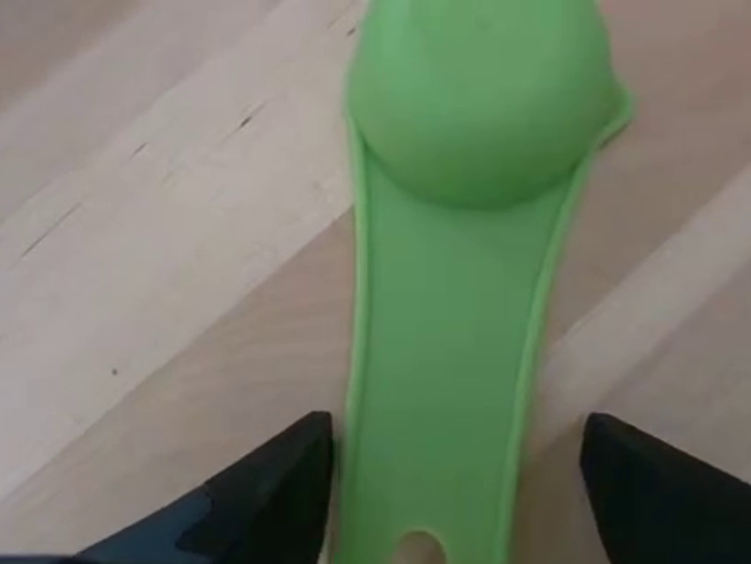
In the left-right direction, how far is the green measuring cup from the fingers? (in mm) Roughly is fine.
Right: 5 millimeters
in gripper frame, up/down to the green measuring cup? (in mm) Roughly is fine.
Up: 58 millimeters
